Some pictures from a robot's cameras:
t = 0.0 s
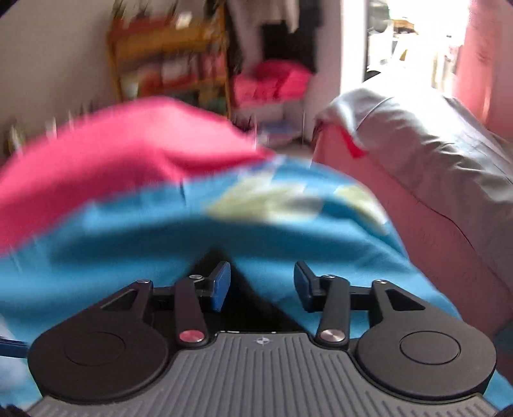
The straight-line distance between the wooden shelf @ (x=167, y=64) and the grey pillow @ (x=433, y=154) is 154cm.
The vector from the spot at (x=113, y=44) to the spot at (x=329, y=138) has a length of 135cm.
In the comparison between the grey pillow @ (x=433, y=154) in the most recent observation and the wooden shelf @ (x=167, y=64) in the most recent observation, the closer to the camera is the grey pillow.
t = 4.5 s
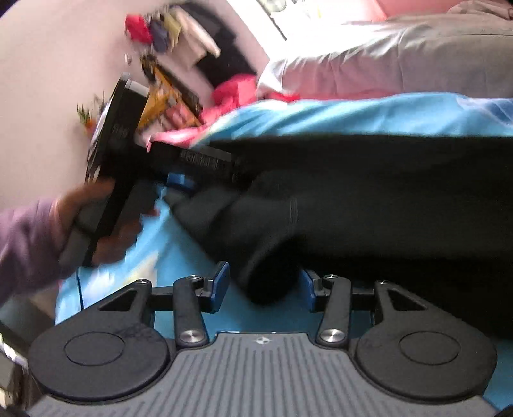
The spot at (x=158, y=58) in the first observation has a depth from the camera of 124cm.
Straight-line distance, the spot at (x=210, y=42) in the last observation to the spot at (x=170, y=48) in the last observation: 40cm.
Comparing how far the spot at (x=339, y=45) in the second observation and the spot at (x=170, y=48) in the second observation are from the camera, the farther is the spot at (x=170, y=48) in the second observation.
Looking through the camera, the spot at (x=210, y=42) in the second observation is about 156cm away.
